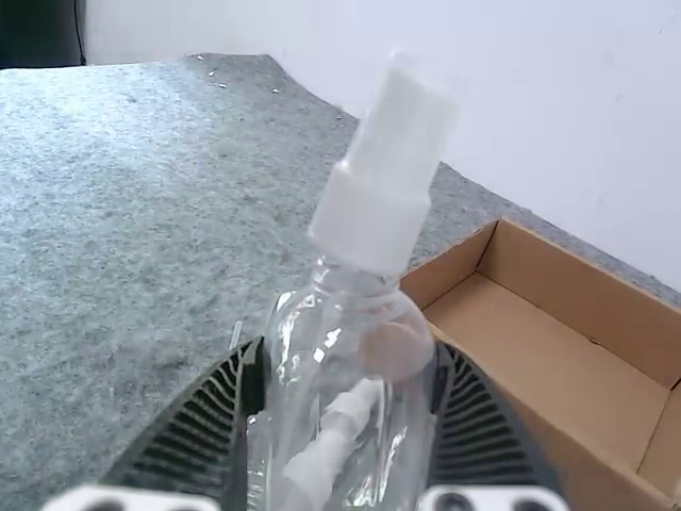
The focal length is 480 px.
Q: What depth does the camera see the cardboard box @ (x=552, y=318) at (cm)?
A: The cardboard box @ (x=552, y=318) sits about 35.4 centimeters away.
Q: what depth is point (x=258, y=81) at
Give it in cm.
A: 63.0 centimeters or so.
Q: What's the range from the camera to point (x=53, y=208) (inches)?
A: Approximately 13.2 inches.
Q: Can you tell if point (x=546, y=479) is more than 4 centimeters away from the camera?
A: Yes.
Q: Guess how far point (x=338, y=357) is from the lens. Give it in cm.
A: Approximately 12.3 centimeters.
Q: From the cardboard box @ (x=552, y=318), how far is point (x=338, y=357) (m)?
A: 0.277 meters
